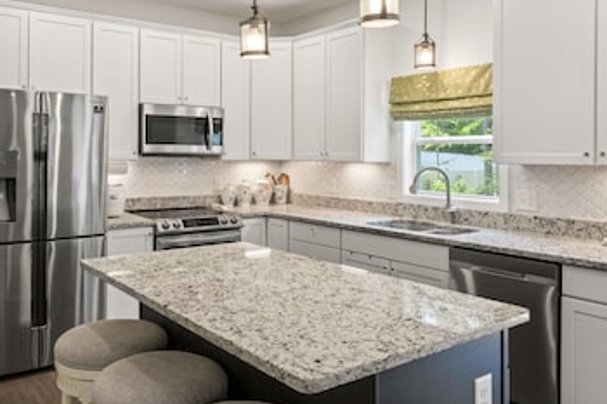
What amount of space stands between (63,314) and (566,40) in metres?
3.48

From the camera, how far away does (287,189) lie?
18.0 ft

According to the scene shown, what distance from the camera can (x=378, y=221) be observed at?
168 inches

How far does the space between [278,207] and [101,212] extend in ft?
5.99

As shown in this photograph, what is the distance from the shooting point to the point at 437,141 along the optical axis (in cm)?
431

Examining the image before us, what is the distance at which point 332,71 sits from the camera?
15.1 feet

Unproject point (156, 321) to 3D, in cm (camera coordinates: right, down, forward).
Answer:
(-68, 55, 256)

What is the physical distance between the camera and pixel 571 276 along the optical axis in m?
2.82

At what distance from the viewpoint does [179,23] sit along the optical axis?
488 centimetres

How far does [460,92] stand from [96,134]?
2550 millimetres

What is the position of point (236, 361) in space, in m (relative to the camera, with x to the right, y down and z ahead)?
(-0.25, 0.58, 2.09)

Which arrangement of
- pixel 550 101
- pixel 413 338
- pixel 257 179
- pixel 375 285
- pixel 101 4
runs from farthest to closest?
pixel 257 179 → pixel 101 4 → pixel 550 101 → pixel 375 285 → pixel 413 338

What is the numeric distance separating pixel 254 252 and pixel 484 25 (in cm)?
236

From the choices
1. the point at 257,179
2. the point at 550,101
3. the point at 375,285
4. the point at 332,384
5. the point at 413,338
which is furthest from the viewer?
the point at 257,179

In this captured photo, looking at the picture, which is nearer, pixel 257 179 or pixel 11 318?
pixel 11 318

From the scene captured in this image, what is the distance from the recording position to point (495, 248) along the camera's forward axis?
10.1ft

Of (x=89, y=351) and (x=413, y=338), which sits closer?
(x=413, y=338)

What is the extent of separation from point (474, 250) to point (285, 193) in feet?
8.37

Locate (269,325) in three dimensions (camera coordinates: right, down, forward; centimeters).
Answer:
(-10, 34, 159)

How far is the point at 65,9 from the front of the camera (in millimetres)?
4084

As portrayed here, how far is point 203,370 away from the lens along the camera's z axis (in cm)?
191

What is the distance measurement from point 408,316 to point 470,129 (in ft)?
8.81

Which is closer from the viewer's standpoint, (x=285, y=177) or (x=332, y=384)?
(x=332, y=384)
